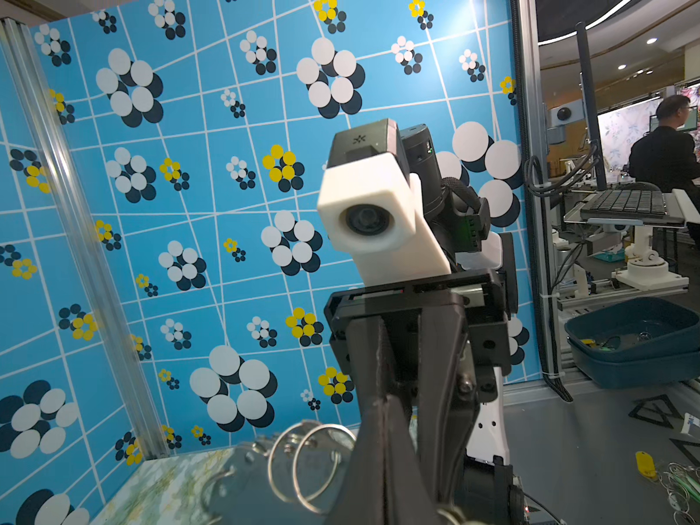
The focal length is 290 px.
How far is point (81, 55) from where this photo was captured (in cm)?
64.0

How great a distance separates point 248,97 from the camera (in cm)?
62.7

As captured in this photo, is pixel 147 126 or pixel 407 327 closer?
pixel 407 327

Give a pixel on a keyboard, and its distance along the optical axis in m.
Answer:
(624,206), 0.509 m

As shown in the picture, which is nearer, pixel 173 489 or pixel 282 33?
pixel 282 33

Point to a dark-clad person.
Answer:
(665, 154)

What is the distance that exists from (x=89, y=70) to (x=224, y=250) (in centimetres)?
42.7

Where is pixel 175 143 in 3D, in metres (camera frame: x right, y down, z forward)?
(-0.375, -0.245, 0.670)

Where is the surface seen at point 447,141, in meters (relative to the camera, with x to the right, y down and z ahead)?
(0.212, -0.245, 0.601)

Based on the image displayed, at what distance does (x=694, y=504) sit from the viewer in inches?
15.55

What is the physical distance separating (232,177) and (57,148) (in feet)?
1.161

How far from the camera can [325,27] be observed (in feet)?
1.882

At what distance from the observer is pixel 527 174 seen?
0.508 m

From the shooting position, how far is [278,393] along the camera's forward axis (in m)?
0.803

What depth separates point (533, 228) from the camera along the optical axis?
610mm

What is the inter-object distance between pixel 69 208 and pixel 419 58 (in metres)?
0.806

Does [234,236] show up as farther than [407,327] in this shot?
Yes

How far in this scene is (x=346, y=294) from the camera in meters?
0.179

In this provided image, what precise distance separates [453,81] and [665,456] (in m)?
0.748
